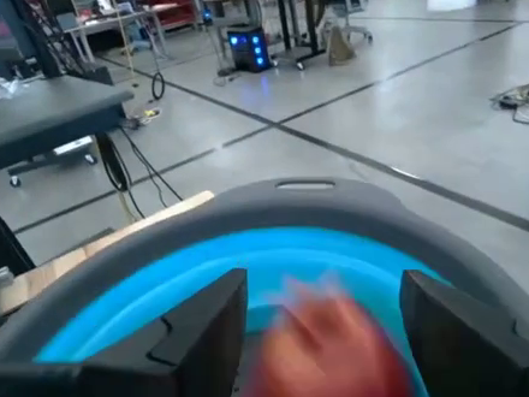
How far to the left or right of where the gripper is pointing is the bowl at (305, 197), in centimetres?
0.1 centimetres to the left
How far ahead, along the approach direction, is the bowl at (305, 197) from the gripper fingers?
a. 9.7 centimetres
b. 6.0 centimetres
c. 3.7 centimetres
a.
